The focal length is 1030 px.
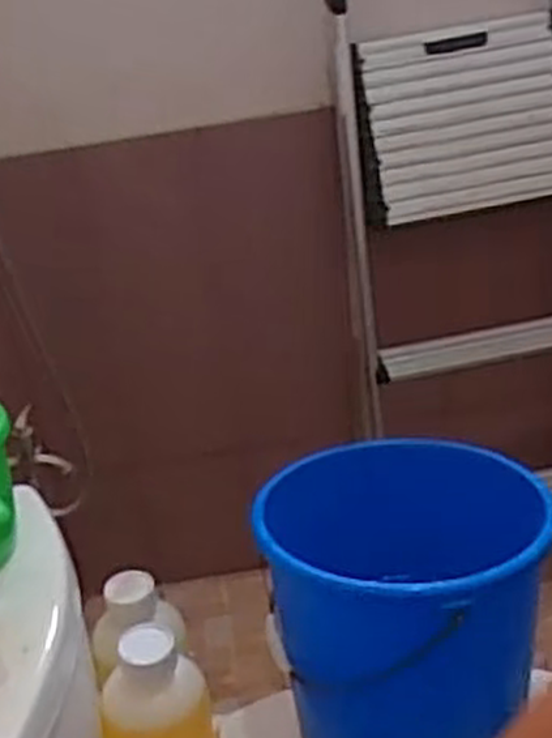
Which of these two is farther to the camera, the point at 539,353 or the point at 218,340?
the point at 218,340

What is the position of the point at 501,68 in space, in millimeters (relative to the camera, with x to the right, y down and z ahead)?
(330, -439, 1516)

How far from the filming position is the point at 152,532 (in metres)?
1.888

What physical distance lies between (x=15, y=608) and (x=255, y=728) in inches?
13.00

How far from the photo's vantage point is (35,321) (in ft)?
5.407

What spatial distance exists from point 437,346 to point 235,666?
68.0 centimetres

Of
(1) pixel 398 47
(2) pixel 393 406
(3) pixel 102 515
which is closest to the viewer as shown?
(1) pixel 398 47

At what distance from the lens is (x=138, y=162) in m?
1.642

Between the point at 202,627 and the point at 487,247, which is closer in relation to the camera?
the point at 487,247

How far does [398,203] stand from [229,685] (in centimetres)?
90.1

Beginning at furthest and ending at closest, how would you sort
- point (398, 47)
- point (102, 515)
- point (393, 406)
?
point (102, 515), point (393, 406), point (398, 47)

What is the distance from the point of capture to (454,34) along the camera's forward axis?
1.500 meters

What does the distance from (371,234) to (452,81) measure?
0.252 metres

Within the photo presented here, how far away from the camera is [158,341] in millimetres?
1828

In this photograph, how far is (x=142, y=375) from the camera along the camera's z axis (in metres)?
1.832

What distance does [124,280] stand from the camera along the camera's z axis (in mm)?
1733

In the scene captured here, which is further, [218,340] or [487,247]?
[218,340]

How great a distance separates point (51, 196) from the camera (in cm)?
159.4

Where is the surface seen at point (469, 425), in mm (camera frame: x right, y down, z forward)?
(319, 93, 1716)

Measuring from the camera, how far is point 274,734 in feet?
3.368

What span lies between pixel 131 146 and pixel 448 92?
500mm

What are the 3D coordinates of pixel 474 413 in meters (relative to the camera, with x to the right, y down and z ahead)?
(0.325, 0.073, 1.707)

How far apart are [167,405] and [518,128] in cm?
77.8
